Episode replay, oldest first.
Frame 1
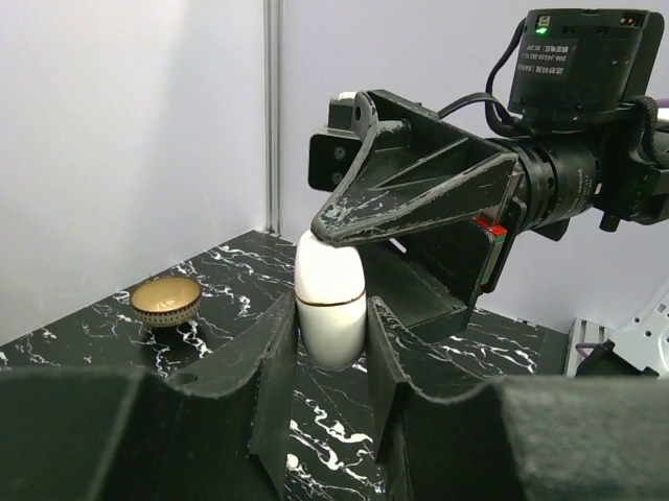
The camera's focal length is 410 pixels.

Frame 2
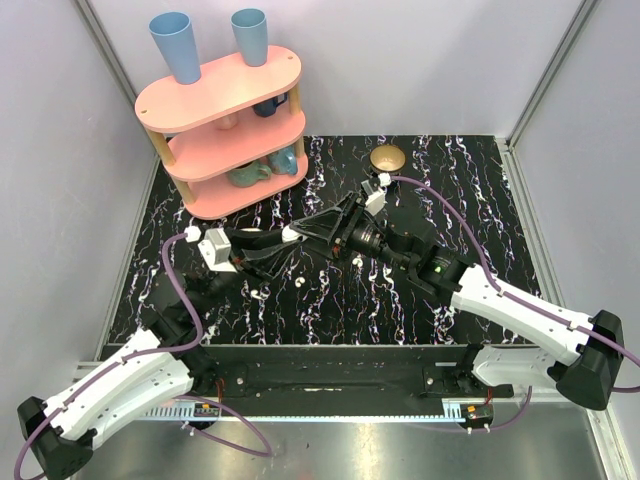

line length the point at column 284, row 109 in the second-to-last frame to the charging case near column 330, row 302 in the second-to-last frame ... 0.903 metres.
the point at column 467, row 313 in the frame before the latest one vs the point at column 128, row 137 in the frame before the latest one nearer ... The point at column 467, row 313 in the frame before the latest one.
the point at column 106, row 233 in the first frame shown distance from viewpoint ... 0.708 metres.
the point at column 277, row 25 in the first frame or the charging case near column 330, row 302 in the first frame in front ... The charging case near column 330, row 302 in the first frame.
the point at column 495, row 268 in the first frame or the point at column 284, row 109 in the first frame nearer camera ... The point at column 495, row 268 in the first frame.
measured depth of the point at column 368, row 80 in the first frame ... 0.819 metres.
